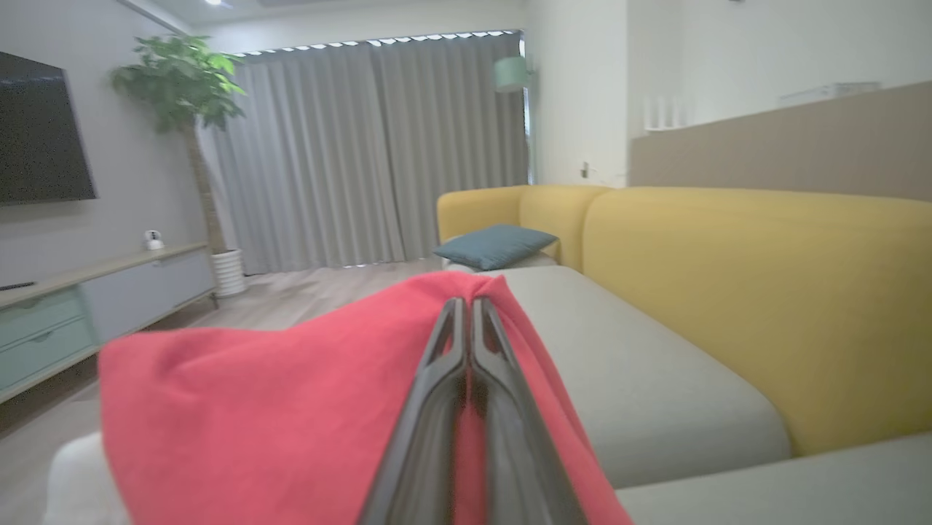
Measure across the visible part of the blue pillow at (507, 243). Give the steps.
Real span: about 49.9 cm
Endpoints: (452, 260), (545, 232)
Apparent span = sqrt((545 - 452)^2 + (260 - 232)^2) = 97 px
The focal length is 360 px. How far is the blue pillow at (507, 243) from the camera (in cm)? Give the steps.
Distance = focal length * real span / apparent span = 360 * 49.9 / 97 = 185.2 cm
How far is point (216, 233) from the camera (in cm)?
293.0
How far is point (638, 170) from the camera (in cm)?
168.1
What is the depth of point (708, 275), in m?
0.84
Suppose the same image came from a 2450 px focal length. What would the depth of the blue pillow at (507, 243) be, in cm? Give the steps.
Distance = focal length * real span / apparent span = 2450 * 49.9 / 97 = 1260.4 cm
